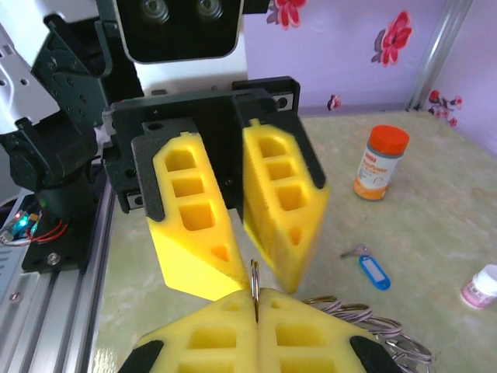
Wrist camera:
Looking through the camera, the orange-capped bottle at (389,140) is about 410 millimetres away.
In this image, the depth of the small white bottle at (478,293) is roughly 331 millimetres.
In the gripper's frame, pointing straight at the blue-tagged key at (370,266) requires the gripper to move down.
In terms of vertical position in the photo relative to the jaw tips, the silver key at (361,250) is further up.
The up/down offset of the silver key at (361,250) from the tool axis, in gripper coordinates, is 171 millimetres down.
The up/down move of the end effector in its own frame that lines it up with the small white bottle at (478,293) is 174 millimetres down.
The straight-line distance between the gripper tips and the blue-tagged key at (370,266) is 326 millimetres.
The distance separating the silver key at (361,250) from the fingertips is 341 millimetres.
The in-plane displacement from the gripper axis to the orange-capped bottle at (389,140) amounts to 187 millimetres to the right and 42 millimetres down.
